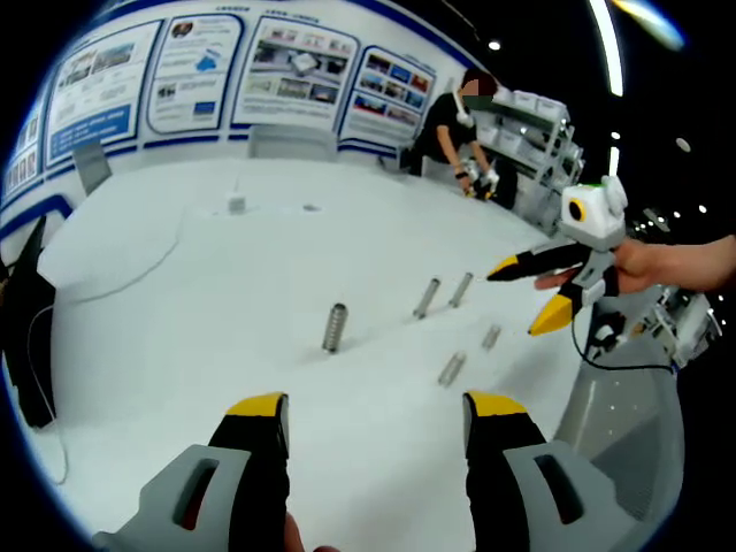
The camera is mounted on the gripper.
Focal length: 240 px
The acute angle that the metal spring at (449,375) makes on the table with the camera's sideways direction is 51 deg.
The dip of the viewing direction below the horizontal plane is 33 deg.
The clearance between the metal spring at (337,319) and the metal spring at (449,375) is 4.3 in.
